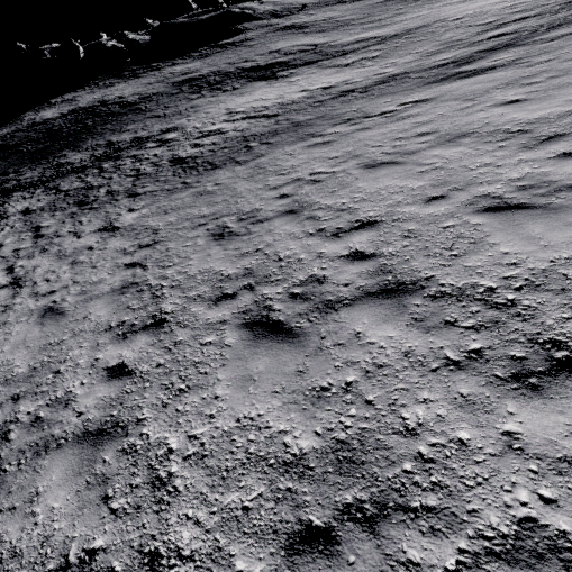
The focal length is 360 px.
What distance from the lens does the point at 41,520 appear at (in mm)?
3649

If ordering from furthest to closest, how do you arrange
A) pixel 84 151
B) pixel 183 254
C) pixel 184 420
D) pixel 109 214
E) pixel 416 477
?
pixel 84 151 > pixel 109 214 > pixel 183 254 > pixel 184 420 > pixel 416 477

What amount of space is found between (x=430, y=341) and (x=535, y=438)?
137 centimetres

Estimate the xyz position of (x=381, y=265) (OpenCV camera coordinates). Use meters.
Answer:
(1.43, -0.28, 5.37)

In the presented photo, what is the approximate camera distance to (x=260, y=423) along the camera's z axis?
3.72 meters

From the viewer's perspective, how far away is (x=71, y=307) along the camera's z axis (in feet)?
26.5

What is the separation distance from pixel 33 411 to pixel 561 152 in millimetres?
9648

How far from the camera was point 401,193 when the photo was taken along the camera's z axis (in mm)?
7168

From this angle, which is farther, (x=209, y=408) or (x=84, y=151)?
(x=84, y=151)

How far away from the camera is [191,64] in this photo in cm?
4384

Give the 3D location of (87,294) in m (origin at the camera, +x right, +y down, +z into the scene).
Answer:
(-4.52, 0.24, 8.34)

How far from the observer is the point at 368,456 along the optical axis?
302cm

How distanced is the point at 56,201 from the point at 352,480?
2032cm

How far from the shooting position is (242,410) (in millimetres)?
3953

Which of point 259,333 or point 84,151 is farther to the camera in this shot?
point 84,151

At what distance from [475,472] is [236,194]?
956cm

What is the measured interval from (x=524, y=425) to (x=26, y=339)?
862 cm

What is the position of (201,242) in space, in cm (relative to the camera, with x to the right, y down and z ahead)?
(-197, -100, 864)

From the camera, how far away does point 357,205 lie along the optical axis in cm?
741

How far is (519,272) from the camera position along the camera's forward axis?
4270 mm

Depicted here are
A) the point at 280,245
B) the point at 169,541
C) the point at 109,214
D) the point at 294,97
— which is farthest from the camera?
the point at 294,97

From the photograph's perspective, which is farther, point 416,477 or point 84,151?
point 84,151

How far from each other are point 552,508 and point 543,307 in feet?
6.99
